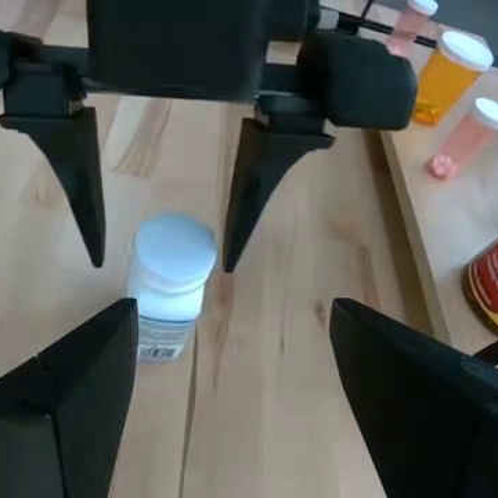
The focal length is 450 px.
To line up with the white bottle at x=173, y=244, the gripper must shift left.
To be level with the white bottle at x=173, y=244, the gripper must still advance 9.9 centimeters.
